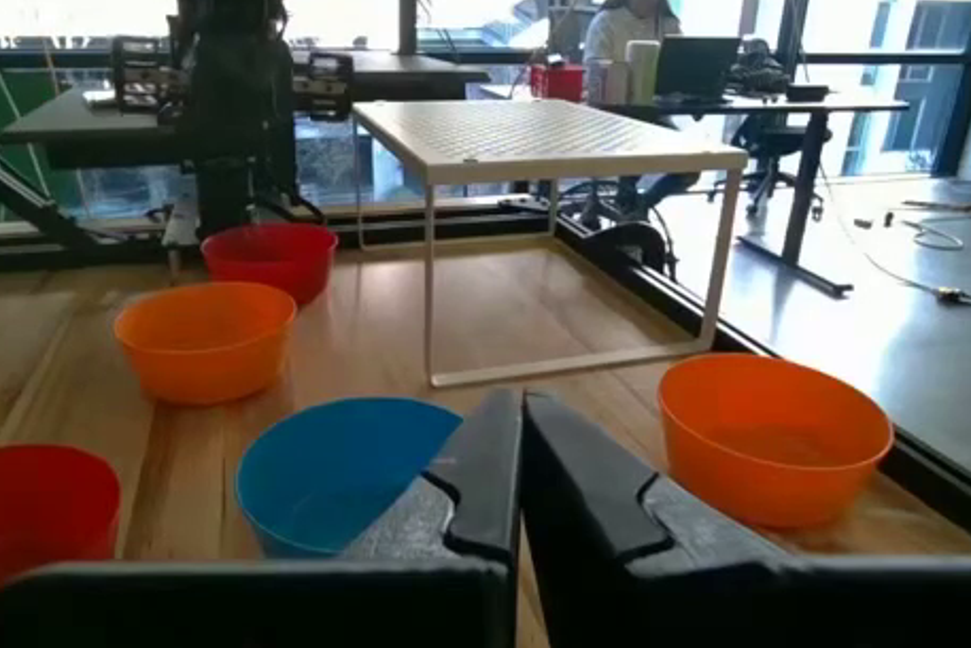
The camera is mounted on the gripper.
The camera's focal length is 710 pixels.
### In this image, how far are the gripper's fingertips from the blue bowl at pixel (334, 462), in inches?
11.1

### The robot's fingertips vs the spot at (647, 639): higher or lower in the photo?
Higher.

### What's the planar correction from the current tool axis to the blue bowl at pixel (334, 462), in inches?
left 3.1; down 6.1

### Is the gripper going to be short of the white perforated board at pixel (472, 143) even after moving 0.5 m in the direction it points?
No.

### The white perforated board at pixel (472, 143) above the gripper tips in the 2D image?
Yes.

